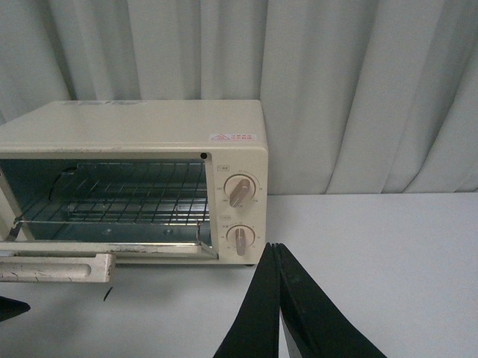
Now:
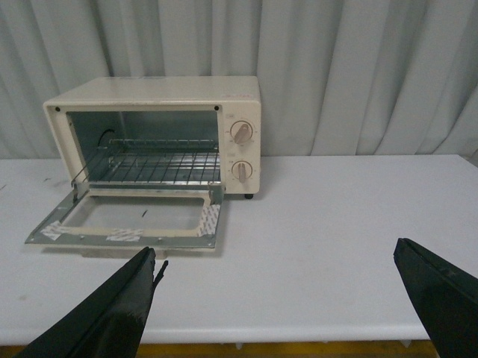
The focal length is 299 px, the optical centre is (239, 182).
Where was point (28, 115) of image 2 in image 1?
hidden
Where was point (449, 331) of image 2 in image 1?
on the gripper
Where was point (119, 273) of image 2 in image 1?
on the gripper
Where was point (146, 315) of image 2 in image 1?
on the gripper
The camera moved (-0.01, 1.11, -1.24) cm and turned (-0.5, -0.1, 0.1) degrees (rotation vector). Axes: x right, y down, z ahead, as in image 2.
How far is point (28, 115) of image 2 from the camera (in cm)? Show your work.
Match in image 1: hidden, so can't triangulate
Depth by eye ≈ 66.9 cm
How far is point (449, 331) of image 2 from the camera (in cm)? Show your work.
Match in image 1: it moves with the camera, so can't triangulate
Depth by eye ≈ 7.8 cm
